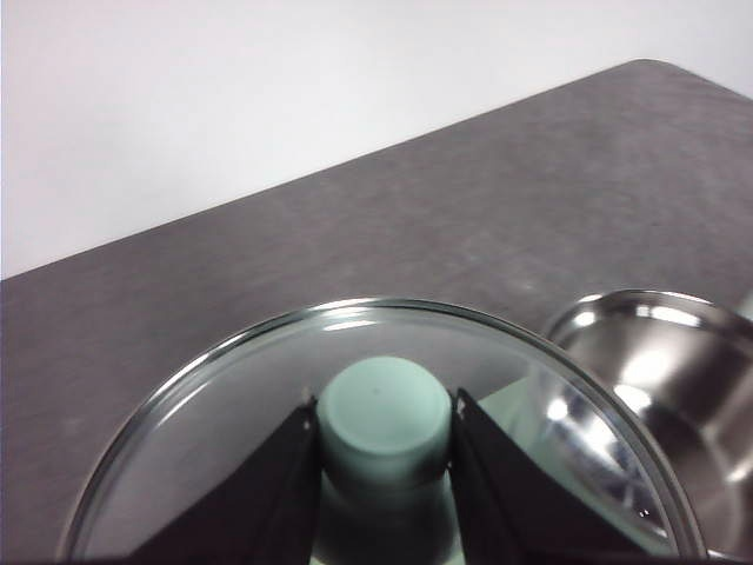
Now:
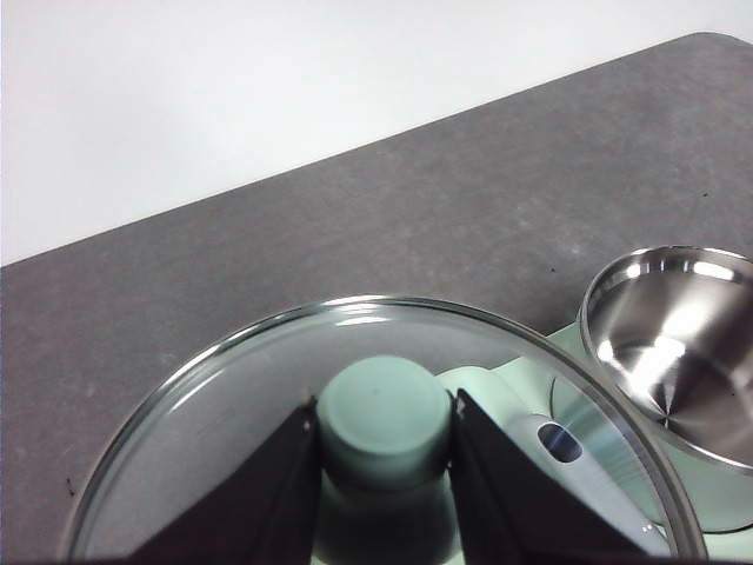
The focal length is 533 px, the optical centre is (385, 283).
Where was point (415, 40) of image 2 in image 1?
[354, 67]
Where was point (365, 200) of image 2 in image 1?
[304, 236]
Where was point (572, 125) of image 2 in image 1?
[519, 153]
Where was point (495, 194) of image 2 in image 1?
[443, 227]
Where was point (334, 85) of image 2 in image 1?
[268, 113]
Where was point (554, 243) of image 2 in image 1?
[505, 278]
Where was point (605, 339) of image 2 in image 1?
[562, 395]
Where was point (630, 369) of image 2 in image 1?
[590, 425]
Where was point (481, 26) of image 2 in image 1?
[423, 53]
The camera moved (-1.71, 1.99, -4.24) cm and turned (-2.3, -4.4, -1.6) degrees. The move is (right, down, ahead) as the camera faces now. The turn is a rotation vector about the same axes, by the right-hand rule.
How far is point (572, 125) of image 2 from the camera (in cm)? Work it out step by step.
Same point in image 1: (519, 153)
Lens distortion: small
Without the rotation = (519, 153) rotated by (2.3, 4.4, 1.6) degrees = (569, 131)
Disparity in y = 131 - 125 = 6 px, too small to triangulate
Estimated depth ≈ 70.0 cm
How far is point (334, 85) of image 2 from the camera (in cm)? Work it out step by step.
Same point in image 1: (268, 113)
Lens distortion: small
Without the rotation = (268, 113) rotated by (2.3, 4.4, 1.6) degrees = (314, 89)
Disparity in x = 314 - 334 = -20 px
Pixels from centre = 314 - 385 = -71 px
Depth = (focal length × move right - pixels from centre × move ahead) / disparity = (533 × (-1.71) - (-71) × (-4.24)) / (-20) = (-911.43 - 301.04) / (-20) = -1212.47 / (-20) = 60.6 cm
